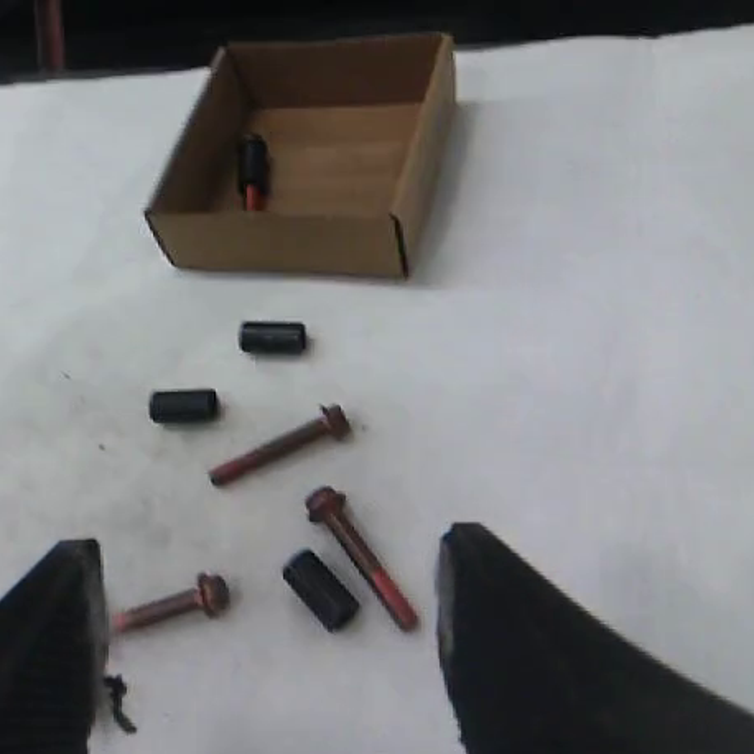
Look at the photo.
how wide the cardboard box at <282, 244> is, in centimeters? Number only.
16.3
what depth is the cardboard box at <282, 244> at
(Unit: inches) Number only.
17.6
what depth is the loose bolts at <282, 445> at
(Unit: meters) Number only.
0.401
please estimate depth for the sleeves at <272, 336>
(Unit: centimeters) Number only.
42.5
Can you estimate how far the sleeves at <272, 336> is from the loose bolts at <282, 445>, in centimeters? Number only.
6.0
